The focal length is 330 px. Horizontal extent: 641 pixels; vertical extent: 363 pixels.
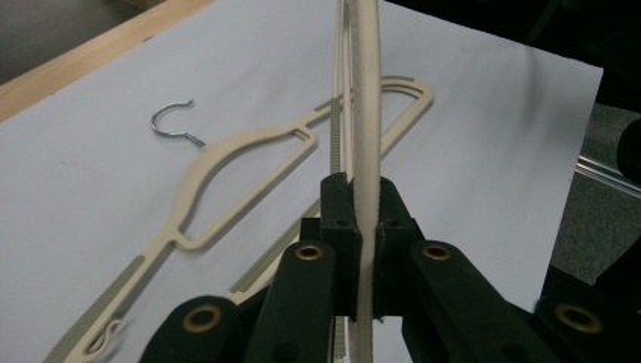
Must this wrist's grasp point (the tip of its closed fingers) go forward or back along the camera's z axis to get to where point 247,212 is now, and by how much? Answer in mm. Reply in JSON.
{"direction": "forward", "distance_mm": 163}

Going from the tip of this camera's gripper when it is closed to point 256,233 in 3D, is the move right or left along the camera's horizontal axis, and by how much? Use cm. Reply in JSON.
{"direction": "left", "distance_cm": 6.2}

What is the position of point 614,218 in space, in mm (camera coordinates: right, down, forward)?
(904, 114, 1002)

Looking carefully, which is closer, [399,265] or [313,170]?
[399,265]

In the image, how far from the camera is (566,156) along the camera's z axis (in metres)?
0.315

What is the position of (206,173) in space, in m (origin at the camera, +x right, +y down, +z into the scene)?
(-0.104, -0.008, 0.297)

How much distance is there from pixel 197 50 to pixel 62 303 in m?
0.304

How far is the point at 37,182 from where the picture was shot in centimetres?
29.0

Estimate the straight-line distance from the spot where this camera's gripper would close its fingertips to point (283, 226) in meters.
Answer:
0.164

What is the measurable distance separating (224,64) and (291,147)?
0.154 meters

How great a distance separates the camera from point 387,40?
1.390ft

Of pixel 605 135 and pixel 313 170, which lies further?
pixel 605 135

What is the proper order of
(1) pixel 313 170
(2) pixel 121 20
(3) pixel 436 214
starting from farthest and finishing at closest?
1. (2) pixel 121 20
2. (1) pixel 313 170
3. (3) pixel 436 214

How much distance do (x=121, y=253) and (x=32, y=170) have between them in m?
0.135

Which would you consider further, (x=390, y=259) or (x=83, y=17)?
(x=83, y=17)

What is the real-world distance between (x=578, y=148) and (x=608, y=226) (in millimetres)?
925

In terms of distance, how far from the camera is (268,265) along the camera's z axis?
24.9 cm

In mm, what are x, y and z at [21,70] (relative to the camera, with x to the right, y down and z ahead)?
(-1197, -446, 1305)

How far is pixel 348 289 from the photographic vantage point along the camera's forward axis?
82 millimetres

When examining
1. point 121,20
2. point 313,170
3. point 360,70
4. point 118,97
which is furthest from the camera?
point 121,20

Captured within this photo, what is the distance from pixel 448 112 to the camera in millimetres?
349

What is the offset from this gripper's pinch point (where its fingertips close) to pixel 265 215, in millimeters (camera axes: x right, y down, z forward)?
(-56, 21, 162)

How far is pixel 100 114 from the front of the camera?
339 mm

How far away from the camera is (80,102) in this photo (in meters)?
0.348

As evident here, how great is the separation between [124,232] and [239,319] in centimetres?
24.9

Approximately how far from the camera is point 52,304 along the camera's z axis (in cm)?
23.1

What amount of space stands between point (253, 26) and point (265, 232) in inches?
11.99
